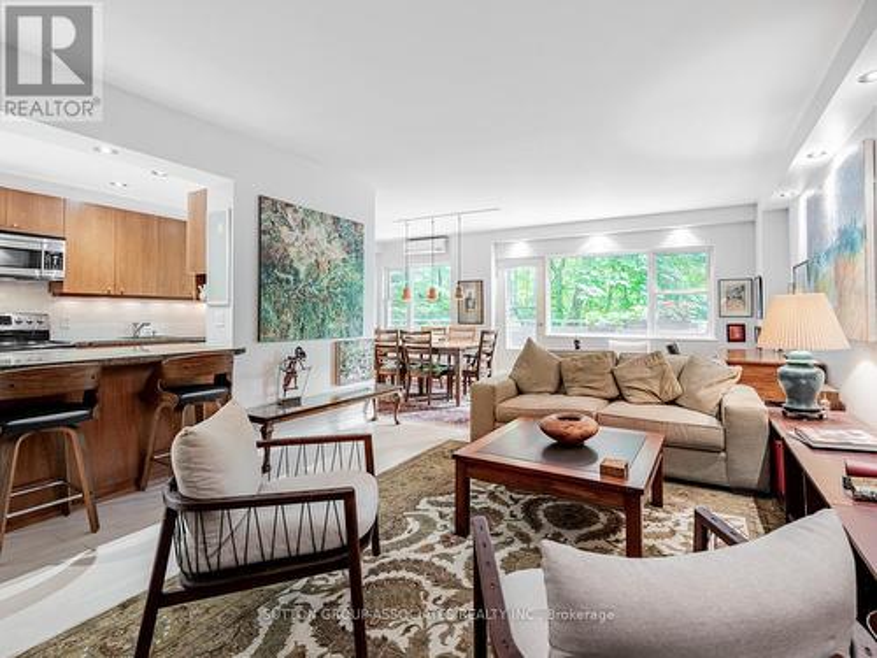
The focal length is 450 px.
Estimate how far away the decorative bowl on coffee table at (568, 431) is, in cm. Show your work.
Edge pixels: (539, 427), (599, 427)
Real span ~ 32.8 cm
Span in pixels = 599 - 539 = 60 px
Depth = focal length * real span / span in pixels = 450 * 32.8 / 60 = 246.0 cm
